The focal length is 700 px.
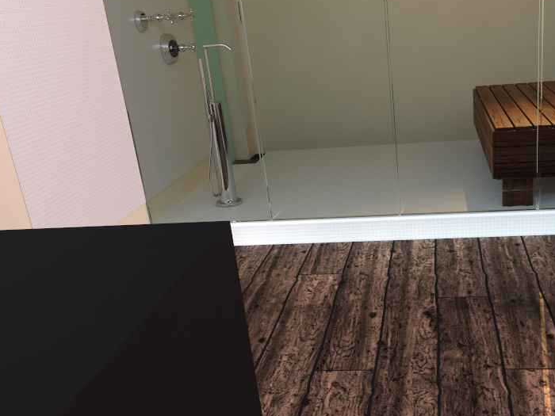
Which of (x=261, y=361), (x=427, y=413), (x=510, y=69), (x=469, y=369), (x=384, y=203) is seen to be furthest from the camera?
(x=384, y=203)

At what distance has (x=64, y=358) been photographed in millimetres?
957

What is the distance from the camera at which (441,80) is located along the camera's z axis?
10.9 feet

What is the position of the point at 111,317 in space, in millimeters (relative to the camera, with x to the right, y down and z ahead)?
(-250, 166, 1073)

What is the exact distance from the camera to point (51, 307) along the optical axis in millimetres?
1140

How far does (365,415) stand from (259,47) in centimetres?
198

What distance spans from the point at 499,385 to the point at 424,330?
46 centimetres

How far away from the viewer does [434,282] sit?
9.89 feet

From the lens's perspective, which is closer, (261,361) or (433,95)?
(261,361)

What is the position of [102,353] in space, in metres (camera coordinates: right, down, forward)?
(-0.24, 0.20, 0.96)

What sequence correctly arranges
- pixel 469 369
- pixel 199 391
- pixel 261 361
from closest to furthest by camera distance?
pixel 199 391
pixel 469 369
pixel 261 361

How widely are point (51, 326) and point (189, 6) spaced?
265 centimetres

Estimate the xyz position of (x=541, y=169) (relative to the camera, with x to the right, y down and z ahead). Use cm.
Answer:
(129, -19, 336)

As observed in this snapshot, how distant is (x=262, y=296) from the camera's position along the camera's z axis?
308 cm

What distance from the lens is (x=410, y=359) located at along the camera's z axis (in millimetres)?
2398

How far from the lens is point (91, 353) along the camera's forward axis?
96cm

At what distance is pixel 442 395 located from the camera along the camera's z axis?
216cm

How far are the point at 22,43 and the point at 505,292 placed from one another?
2157 mm

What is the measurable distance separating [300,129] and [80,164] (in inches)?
41.8

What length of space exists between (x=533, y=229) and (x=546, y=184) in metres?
0.23

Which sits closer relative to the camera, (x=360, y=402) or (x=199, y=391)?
(x=199, y=391)

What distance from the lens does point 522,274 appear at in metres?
2.99
